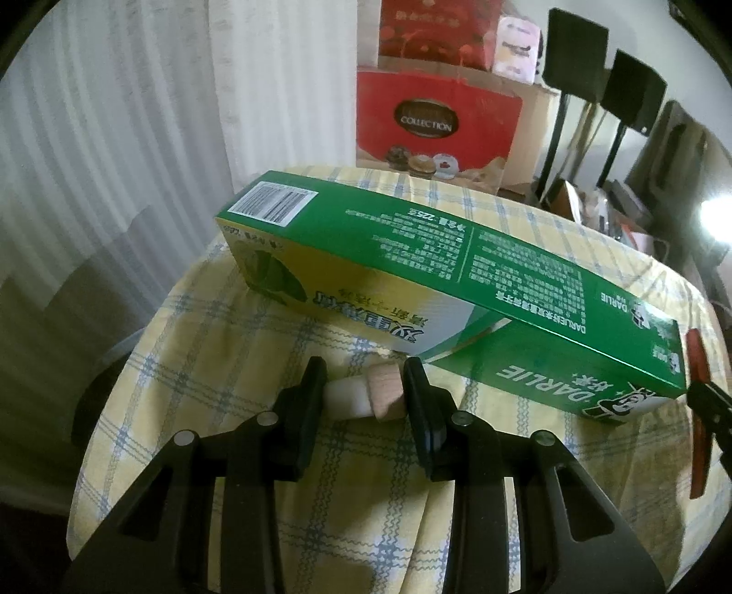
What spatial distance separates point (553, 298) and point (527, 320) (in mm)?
16

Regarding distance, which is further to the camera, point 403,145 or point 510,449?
point 403,145

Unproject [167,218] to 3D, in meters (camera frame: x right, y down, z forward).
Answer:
(-0.240, -0.093, 0.274)

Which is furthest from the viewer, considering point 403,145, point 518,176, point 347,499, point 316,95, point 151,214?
point 518,176

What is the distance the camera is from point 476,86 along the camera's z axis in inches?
13.87

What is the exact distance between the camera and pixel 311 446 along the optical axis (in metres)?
0.078

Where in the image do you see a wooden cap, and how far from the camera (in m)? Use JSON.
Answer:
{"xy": [348, 405], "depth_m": 0.101}

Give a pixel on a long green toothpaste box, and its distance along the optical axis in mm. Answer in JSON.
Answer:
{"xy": [458, 256], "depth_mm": 92}

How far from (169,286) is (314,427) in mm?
357

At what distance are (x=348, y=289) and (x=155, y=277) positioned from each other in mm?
336

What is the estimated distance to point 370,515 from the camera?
0.280 feet

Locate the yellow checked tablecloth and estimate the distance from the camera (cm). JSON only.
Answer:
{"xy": [220, 366], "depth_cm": 12.4}

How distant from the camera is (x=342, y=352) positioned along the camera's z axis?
0.429ft

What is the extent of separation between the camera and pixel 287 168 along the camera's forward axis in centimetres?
25.1

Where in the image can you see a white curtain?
(115, 137)

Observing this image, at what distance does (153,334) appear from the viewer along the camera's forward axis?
0.133m

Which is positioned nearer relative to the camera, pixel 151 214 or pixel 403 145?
pixel 151 214

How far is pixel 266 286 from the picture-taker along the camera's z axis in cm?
13.8

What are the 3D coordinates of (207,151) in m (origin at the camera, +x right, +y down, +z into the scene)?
(-0.159, -0.146, 0.229)

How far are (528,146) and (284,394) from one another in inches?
25.05

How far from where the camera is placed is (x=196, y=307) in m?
0.146
